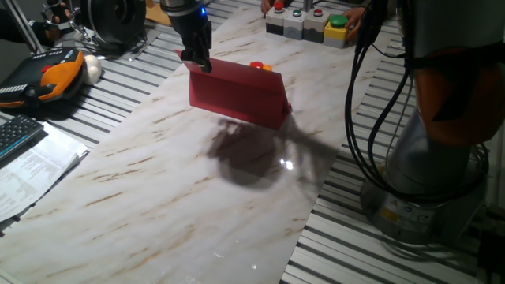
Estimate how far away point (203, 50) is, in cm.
78.4
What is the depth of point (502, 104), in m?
0.48
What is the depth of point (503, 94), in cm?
47.9
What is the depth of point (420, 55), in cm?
50.3
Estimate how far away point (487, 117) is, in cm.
48.7
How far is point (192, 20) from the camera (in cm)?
71.0
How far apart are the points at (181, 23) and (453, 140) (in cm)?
52.2
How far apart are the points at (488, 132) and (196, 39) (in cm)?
55.0
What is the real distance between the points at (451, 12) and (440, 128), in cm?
15.9
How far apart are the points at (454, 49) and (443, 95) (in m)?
0.06
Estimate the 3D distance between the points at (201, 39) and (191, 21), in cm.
5.9
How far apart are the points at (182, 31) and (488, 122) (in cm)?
55.3
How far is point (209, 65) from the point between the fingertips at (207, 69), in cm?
1.0
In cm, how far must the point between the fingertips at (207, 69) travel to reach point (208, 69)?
1.9
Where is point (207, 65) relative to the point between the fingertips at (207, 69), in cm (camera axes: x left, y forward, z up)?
-0.3, -2.7, 0.4
